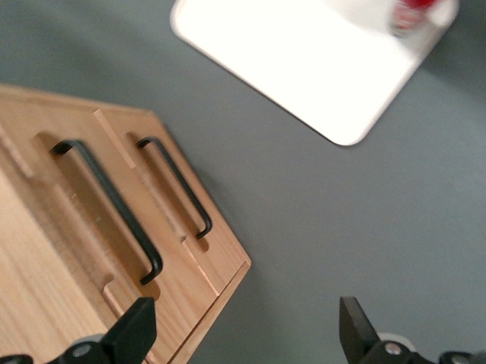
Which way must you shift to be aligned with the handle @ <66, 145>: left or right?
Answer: left
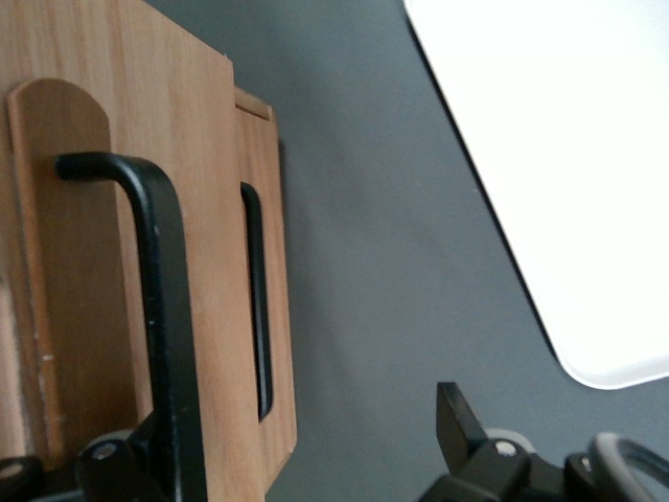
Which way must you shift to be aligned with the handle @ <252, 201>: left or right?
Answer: left
